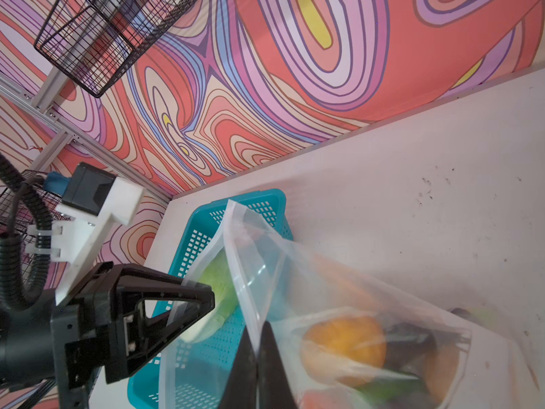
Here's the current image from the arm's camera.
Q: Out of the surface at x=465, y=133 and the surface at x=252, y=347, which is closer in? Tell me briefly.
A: the surface at x=252, y=347
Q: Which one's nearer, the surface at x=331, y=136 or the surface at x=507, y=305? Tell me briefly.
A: It's the surface at x=507, y=305.
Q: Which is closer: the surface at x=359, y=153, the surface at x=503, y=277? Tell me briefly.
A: Going with the surface at x=503, y=277.
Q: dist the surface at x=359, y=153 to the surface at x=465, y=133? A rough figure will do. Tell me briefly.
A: roughly 167 mm
